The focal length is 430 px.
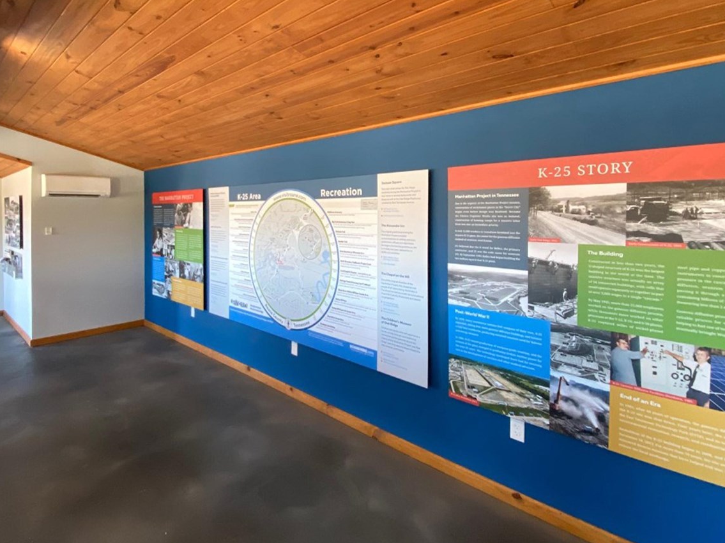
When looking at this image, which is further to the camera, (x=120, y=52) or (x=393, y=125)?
(x=393, y=125)

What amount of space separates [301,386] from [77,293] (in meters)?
3.87

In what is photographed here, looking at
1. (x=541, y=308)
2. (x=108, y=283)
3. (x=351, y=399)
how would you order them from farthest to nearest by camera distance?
(x=108, y=283) > (x=351, y=399) > (x=541, y=308)

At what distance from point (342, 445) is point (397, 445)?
1.33 feet

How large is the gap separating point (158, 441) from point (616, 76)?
12.1ft

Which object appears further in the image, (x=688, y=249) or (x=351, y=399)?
(x=351, y=399)

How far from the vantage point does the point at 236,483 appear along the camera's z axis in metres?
2.71

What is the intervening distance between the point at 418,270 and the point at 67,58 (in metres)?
2.75

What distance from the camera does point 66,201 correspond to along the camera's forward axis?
17.8 feet

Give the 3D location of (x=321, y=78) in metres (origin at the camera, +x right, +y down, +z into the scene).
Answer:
(-0.26, -1.16, 2.58)

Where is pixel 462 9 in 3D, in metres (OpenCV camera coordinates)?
(0.40, -1.07, 1.82)

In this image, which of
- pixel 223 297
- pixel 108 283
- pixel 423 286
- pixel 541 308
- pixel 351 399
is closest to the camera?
pixel 541 308

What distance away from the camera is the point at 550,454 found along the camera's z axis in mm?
2505

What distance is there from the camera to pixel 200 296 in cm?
503

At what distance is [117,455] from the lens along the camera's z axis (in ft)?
9.68

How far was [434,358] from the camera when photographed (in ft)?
9.71

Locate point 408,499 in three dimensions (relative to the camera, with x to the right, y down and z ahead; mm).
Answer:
(267, 1386, 2658)

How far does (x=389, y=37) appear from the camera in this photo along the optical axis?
2083 millimetres

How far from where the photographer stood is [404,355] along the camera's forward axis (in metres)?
3.06

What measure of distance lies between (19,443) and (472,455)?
3255 mm

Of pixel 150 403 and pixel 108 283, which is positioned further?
pixel 108 283

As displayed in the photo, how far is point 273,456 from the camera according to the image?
305cm

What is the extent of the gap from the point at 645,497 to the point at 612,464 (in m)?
0.18
